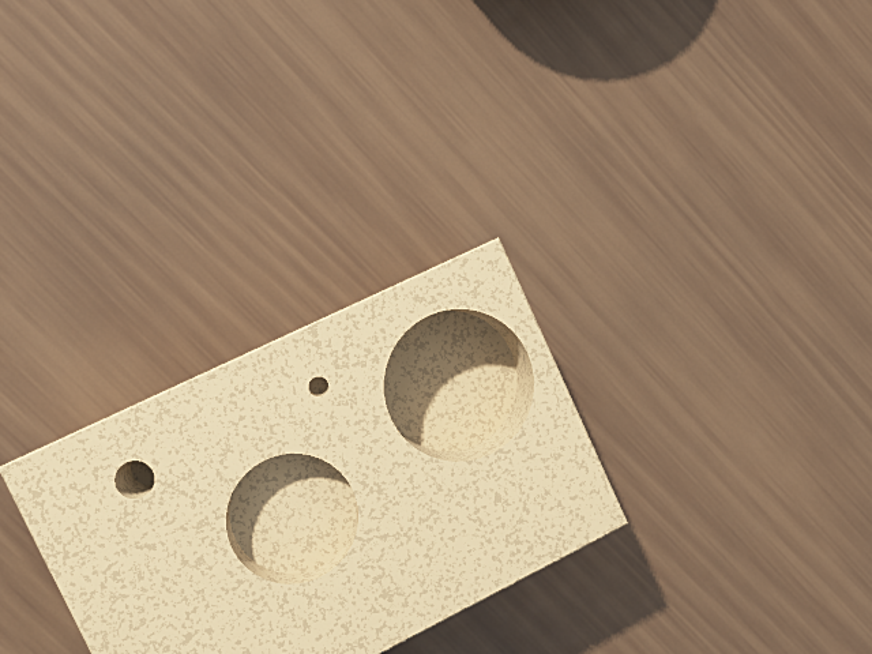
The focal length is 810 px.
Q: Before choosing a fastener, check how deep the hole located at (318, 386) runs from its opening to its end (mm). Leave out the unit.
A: 6
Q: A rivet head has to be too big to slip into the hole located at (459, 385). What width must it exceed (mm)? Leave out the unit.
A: 39
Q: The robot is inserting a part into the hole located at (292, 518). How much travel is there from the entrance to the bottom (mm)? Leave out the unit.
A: 9
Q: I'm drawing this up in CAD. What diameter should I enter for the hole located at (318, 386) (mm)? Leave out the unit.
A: 5
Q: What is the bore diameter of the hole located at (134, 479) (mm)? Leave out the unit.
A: 9
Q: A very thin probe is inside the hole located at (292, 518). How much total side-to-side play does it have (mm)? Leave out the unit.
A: 32
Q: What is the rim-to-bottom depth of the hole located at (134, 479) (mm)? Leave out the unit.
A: 17
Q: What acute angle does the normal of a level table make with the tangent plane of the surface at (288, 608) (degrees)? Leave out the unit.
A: 90
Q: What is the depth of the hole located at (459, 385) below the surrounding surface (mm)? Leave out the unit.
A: 18
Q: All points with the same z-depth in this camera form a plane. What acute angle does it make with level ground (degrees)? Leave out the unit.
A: 8
